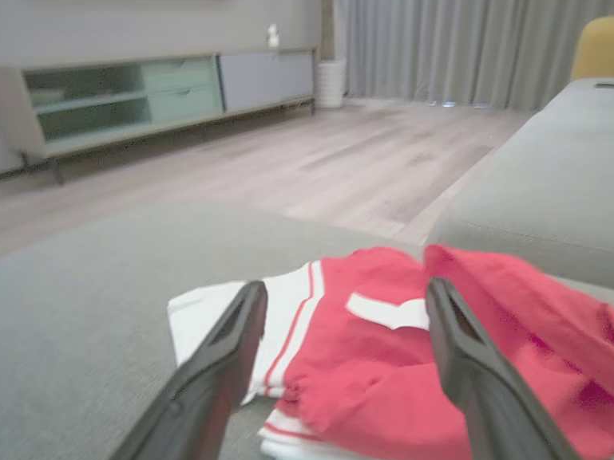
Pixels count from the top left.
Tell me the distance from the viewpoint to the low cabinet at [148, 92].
210.7 cm.
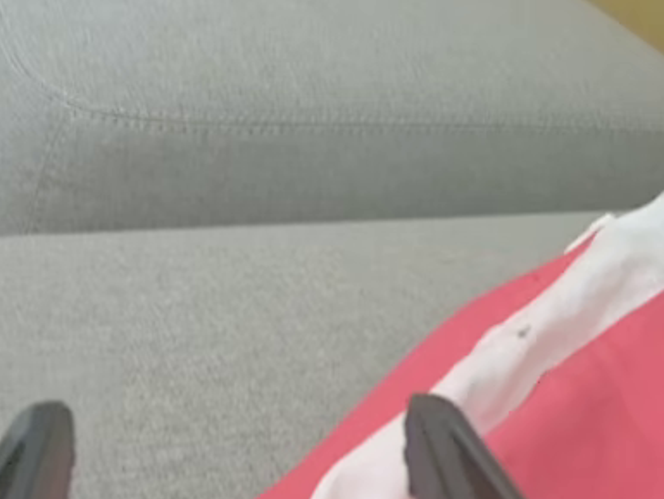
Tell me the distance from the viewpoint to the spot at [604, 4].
87.4 cm.
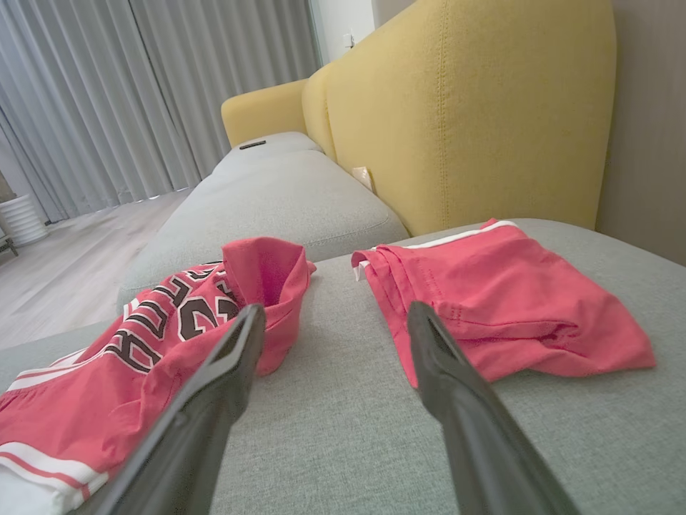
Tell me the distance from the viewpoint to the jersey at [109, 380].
22.3 cm.
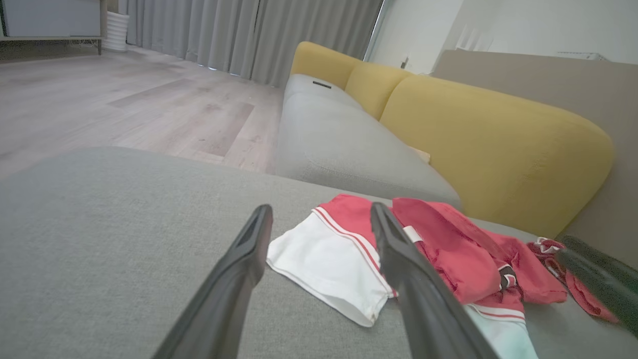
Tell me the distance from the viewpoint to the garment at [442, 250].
31.8 cm.
